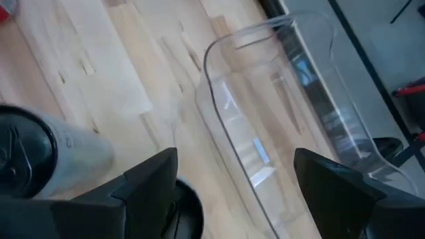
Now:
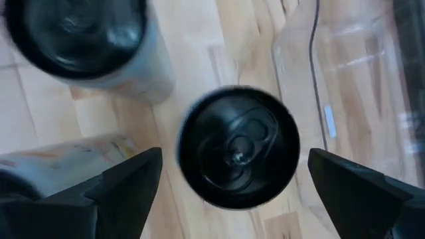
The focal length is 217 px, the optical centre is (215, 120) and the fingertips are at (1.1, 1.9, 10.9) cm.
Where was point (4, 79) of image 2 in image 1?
out of view
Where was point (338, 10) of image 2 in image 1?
[242, 59]
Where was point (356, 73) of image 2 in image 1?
[271, 104]
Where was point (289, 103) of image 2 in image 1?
[223, 143]
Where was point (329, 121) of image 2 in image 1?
[260, 150]
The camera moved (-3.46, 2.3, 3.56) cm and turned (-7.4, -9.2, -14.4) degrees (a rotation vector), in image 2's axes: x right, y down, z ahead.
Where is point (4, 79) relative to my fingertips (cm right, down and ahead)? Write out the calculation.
In image 1: out of view, so can't triangulate
Estimated depth ~ 22.1 cm
Right of the camera ~ -21.8 cm
Down from the camera ~ -4.2 cm
From the fingertips = (right, down, depth) - fingertips = (-21.8, -4.2, 22.1) - (1.1, 1.9, 10.9) = (-22.9, -6.1, 11.2) cm
Between the fingers? no
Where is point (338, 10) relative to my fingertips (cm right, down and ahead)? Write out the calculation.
In image 1: (242, 59)
Lens distortion: small
With the camera's turn undone = (242, 59) rotated by (7.4, 9.2, 14.4) degrees = (300, 39)
Shift in x = 300 - 338 = -38 px
Pixels from centre = 300 - 215 = 85 px
Depth = (focal length * move right - pixels from centre * move ahead) / shift = (217 * (-3.46) - 85 * 3.56) / (-38) = (-750.82 - 302.6) / (-38) = -1053.42 / (-38) = 27.7 cm
Right of the camera ~ 15.9 cm
Down from the camera ~ -14.3 cm
From the fingertips = (right, down, depth) - fingertips = (15.9, -14.3, 27.7) - (1.1, 1.9, 10.9) = (14.8, -16.2, 16.8) cm
Between the fingers? no
